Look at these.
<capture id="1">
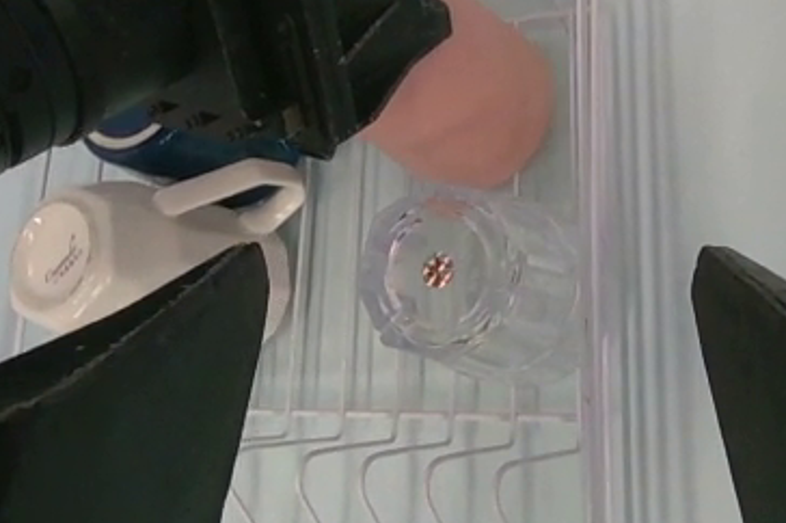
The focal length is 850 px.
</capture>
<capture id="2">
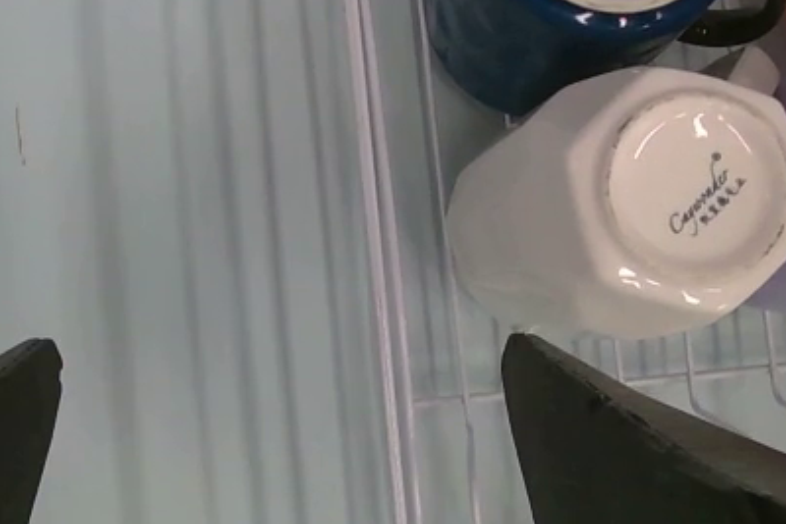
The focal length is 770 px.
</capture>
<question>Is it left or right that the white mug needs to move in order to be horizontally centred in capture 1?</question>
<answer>Right</answer>
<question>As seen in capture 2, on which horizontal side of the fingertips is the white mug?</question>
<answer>Right</answer>
